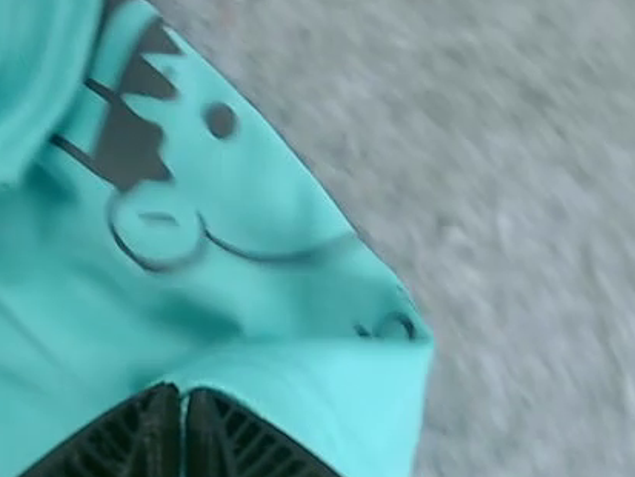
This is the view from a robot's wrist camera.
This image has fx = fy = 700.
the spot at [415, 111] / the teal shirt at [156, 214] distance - 8.6 centimetres
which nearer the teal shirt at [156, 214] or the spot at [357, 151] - the teal shirt at [156, 214]
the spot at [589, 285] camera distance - 21.4 centimetres
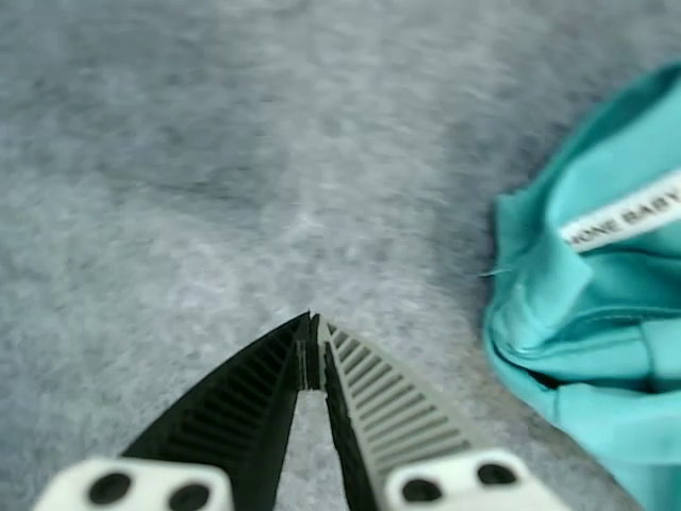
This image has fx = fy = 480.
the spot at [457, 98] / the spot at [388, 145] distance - 2.2 centimetres
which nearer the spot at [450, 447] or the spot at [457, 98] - the spot at [450, 447]
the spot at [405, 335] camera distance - 15.8 centimetres
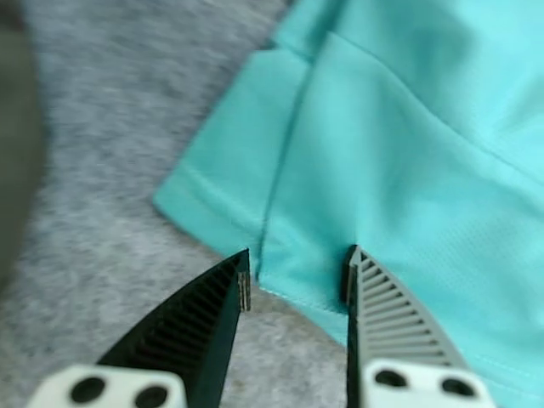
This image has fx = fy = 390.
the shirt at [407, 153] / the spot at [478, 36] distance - 3.6 centimetres
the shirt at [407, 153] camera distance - 12.0 centimetres
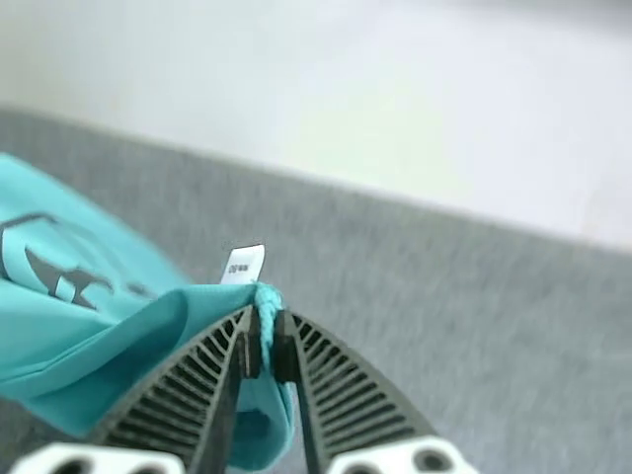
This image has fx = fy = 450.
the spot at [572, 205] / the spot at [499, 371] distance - 21.4 centimetres
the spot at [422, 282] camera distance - 43.0 centimetres
